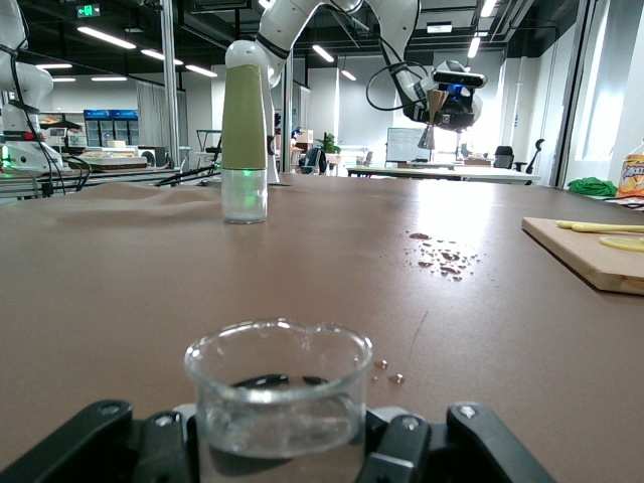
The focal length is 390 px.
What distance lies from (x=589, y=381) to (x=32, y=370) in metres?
0.296

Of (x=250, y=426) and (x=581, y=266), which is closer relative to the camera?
(x=250, y=426)

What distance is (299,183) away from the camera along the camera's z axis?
1.290 meters

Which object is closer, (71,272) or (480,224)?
(71,272)

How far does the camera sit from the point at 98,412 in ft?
0.334

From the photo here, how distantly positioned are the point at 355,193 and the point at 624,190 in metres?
0.944

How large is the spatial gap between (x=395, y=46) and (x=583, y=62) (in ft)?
3.474

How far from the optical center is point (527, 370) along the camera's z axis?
21.9cm

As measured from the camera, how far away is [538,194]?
4.017ft

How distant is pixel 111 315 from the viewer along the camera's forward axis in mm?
269

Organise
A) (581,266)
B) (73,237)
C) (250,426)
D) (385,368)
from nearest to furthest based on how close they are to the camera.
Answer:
1. (250,426)
2. (385,368)
3. (581,266)
4. (73,237)

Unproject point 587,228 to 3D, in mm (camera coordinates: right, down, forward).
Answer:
(369, -20, 543)

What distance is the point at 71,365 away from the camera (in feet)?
0.678

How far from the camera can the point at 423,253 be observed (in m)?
0.471

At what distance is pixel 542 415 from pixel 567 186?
1.608 meters

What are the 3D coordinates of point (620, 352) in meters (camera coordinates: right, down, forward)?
(0.187, 0.069, 0.243)

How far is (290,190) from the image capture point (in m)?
1.078
